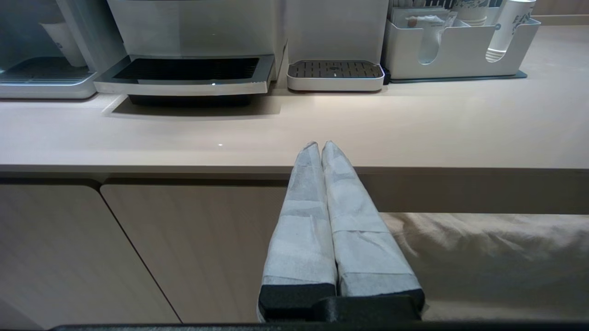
Range to the point at (x=241, y=146)? No need to be exact. Answer in a sentence.
In this image, the depth of the point at (x=241, y=146) is roughly 46 cm.

Give me the direct distance from the point at (x=132, y=115) to the point at (x=367, y=108). No need to be exact. Answer in a sentence.
The segment joining the point at (x=132, y=115) and the point at (x=367, y=108) has a length of 42 cm.

Depth estimate for the point at (x=181, y=26), please. No need to be exact. Answer in a sentence.
The point at (x=181, y=26) lies at roughly 55 cm from the camera.

